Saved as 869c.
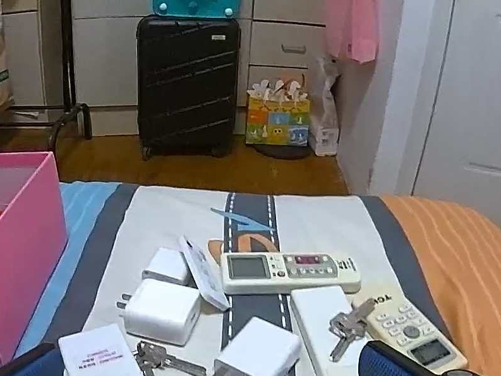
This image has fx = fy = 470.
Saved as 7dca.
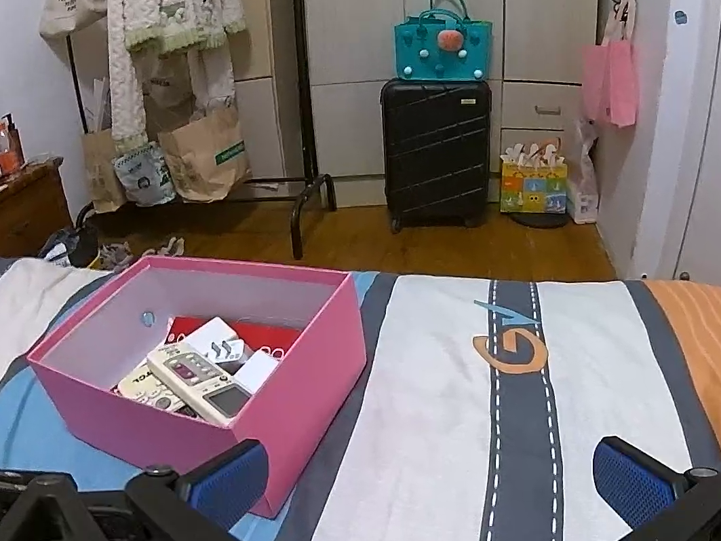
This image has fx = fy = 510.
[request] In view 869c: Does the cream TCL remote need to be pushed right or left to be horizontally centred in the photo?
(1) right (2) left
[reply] (2) left
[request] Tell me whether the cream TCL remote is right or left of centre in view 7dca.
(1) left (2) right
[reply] (1) left
